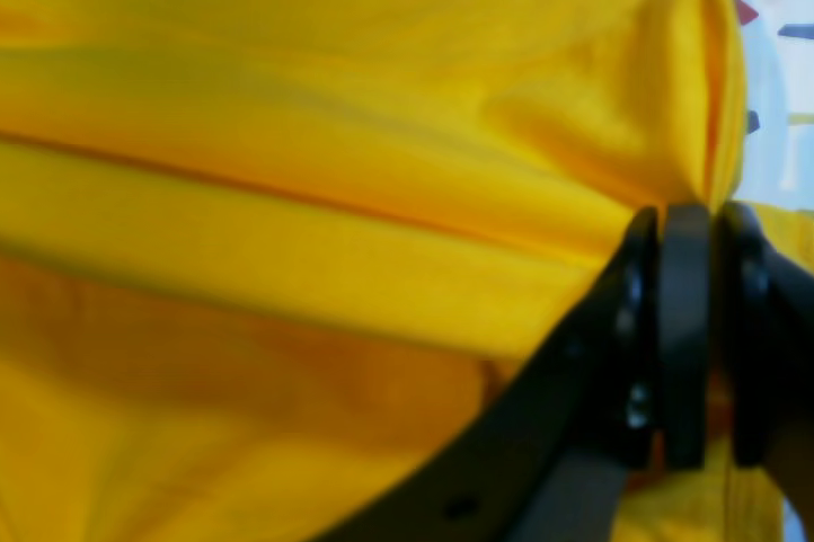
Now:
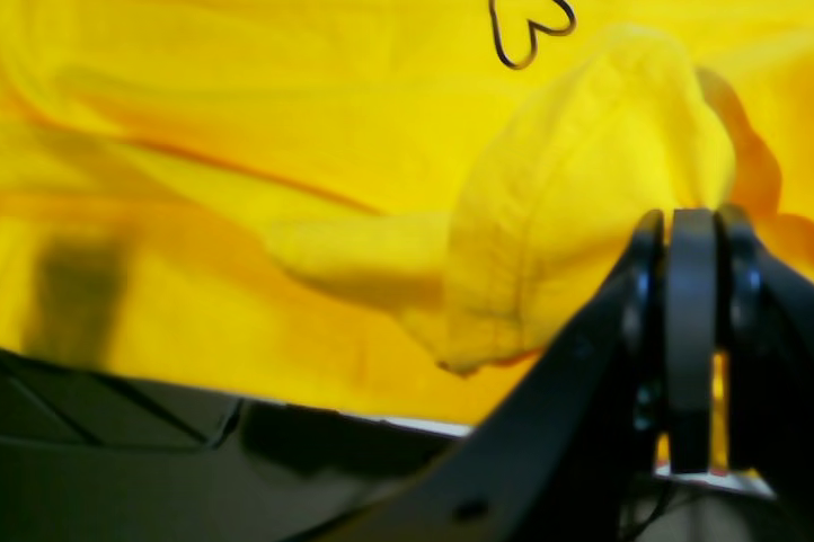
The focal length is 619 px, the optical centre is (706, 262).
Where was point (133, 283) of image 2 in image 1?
out of view
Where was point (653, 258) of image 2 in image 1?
on the gripper
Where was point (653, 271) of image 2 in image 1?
on the gripper
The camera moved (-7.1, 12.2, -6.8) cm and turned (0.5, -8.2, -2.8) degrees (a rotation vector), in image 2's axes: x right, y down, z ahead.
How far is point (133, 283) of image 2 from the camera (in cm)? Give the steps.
Match in image 1: out of view, so can't triangulate
Estimated depth ≈ 28.9 cm
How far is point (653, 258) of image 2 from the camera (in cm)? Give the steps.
Match in image 1: it moves with the camera, so can't triangulate
Estimated depth ≈ 10.1 cm
